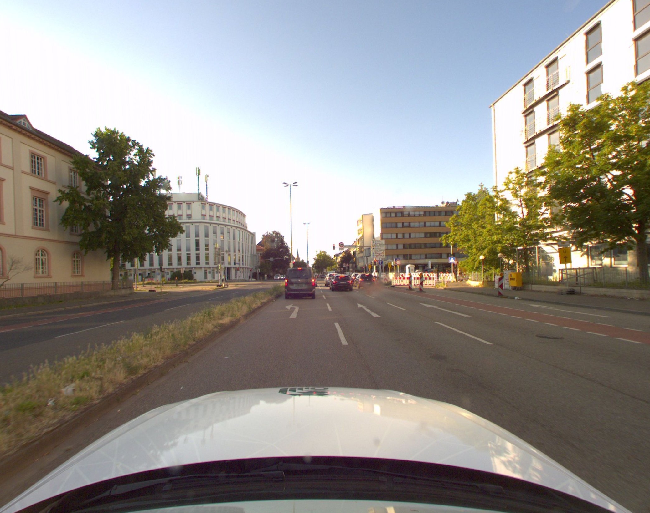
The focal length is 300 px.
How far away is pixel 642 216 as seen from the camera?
13915 mm

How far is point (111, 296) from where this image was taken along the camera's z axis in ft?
79.6

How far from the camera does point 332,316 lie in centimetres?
1066

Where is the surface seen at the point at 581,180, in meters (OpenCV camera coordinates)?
(12.14, -3.53, 15.87)

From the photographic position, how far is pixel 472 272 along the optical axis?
30.6 meters

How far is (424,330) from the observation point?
8.05m

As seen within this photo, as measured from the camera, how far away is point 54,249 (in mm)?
23522

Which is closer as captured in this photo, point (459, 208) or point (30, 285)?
point (30, 285)

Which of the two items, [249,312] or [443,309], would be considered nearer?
[249,312]

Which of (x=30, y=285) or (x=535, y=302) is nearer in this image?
(x=535, y=302)

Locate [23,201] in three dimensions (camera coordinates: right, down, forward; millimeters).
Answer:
(-22753, -4101, 21204)

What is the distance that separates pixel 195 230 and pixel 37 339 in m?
75.6

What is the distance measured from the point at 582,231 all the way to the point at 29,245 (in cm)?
3687

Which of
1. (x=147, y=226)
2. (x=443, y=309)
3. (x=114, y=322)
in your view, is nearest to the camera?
(x=114, y=322)

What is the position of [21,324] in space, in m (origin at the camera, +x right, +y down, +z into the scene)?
(-11.67, 2.56, 10.55)

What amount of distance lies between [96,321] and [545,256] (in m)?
32.1

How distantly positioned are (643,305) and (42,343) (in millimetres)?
20294

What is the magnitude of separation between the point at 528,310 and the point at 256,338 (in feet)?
35.1

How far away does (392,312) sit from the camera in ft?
38.2

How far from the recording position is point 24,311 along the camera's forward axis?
14620 mm

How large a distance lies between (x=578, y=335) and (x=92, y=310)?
20.2m

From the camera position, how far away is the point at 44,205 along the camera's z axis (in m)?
23.1

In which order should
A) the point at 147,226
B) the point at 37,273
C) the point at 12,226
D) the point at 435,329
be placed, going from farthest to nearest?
the point at 147,226 → the point at 37,273 → the point at 12,226 → the point at 435,329
